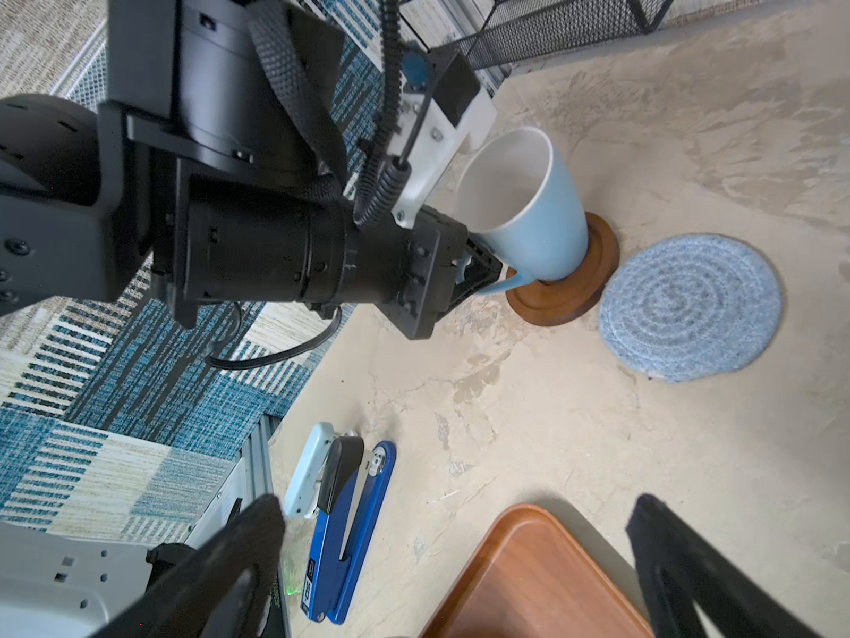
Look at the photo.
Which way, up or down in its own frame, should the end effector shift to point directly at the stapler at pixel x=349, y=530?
down
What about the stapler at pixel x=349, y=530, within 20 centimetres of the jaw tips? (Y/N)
N
